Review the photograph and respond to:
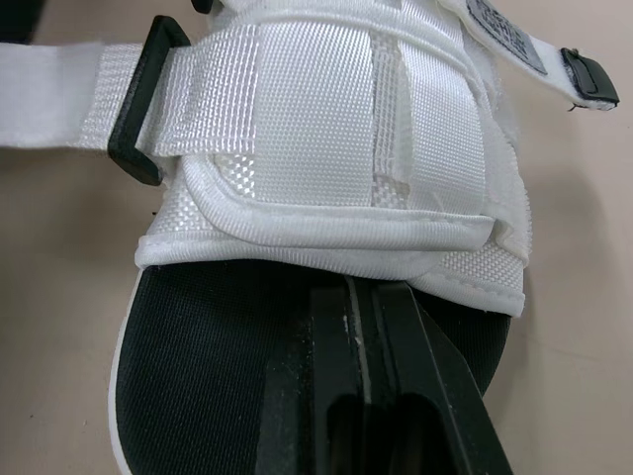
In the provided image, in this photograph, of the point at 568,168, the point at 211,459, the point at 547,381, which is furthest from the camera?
the point at 568,168

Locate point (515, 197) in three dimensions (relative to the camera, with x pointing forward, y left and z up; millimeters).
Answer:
(95, -50, 11)

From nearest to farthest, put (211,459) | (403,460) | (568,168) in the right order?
(403,460)
(211,459)
(568,168)

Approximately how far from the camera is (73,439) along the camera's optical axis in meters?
0.090

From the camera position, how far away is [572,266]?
140 millimetres

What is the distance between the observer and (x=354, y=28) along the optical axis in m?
0.077

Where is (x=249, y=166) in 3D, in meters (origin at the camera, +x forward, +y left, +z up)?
(0.072, 0.012, 0.014)

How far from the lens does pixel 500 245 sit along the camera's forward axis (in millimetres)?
94

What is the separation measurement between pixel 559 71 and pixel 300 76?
10.5 centimetres

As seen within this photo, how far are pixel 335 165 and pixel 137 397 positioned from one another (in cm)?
6.1

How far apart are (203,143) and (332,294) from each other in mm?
38

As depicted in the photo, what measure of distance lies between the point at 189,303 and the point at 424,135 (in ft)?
0.201

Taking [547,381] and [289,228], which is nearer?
[289,228]

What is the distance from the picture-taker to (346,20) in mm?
76

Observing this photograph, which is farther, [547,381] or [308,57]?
[547,381]

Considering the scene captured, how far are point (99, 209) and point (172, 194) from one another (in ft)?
0.171

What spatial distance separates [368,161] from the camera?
7.3 cm

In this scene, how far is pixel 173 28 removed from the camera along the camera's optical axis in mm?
84

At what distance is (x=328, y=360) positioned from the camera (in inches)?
2.36

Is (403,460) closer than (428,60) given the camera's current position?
Yes

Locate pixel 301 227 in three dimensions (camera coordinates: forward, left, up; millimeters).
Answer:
(69, 3, 2)

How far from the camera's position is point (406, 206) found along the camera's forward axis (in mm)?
75

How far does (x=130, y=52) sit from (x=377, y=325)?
0.259 feet
